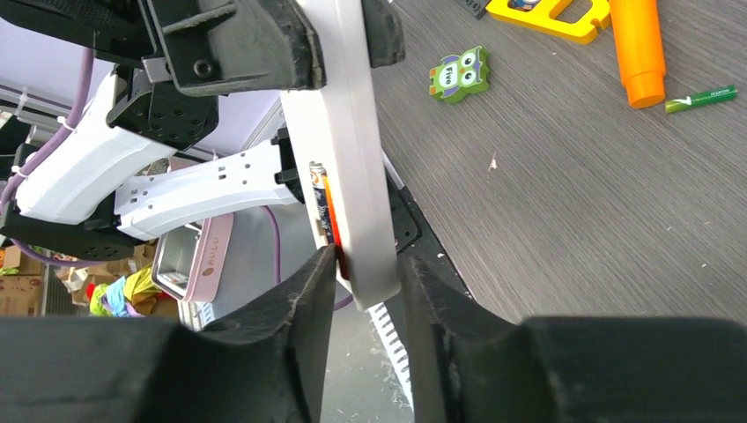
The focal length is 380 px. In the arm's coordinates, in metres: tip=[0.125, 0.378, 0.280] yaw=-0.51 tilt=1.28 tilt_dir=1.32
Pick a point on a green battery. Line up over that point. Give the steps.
Green battery: pixel (722, 94)
Going straight down, the gripper lands at: (561, 299)
Error right in the picture ≈ 0.140 m
Error up in the picture ≈ 0.145 m
Picture right, in the arm's axes = (cos(yaw), sin(yaw)) = (cos(-0.51), sin(-0.51)) = (0.873, -0.488)
Picture up, in the arm's axes = (-sin(yaw), cos(yaw)) = (0.488, 0.873)
Move = error right * picture right + error up * picture up = 0.140 * (0.873, -0.488) + 0.145 * (0.488, 0.873) = (0.193, 0.058) m
New position = tip + move = (0.125, 0.378) + (0.193, 0.058) = (0.318, 0.436) m
Distance to move = sqrt(0.193^2 + 0.058^2) = 0.202 m
Already lined up (within 0.02 m)? 0.202 >= 0.02, so no
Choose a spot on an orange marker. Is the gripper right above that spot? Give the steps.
Orange marker: pixel (649, 61)
Going straight down, the gripper lands at: (561, 299)
Error right in the picture ≈ 0.103 m
Error up in the picture ≈ 0.183 m
Picture right, in the arm's axes = (cos(yaw), sin(yaw)) = (cos(-0.51), sin(-0.51)) = (0.873, -0.488)
Picture up, in the arm's axes = (-sin(yaw), cos(yaw)) = (0.488, 0.873)
Move = error right * picture right + error up * picture up = 0.103 * (0.873, -0.488) + 0.183 * (0.488, 0.873) = (0.179, 0.109) m
New position = tip + move = (0.125, 0.378) + (0.179, 0.109) = (0.304, 0.487) m
Distance to move = sqrt(0.179^2 + 0.109^2) = 0.210 m
Lined up (within 0.02 m)? 0.210 >= 0.02, so no
